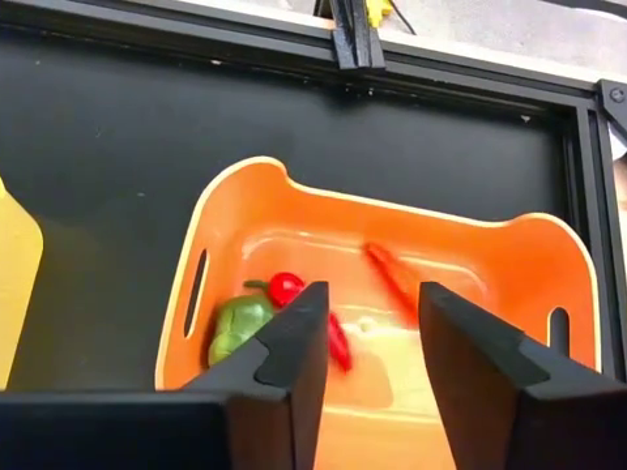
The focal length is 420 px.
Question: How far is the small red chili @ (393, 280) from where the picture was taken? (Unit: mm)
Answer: Approx. 205 mm.

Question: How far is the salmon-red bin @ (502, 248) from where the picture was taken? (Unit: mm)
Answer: Approx. 189 mm.

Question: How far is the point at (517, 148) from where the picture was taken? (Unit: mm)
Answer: Approx. 241 mm.

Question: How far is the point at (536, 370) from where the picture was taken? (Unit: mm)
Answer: Approx. 62 mm.

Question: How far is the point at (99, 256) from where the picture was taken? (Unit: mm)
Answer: Approx. 203 mm.

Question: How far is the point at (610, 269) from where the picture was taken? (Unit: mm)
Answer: Approx. 210 mm.

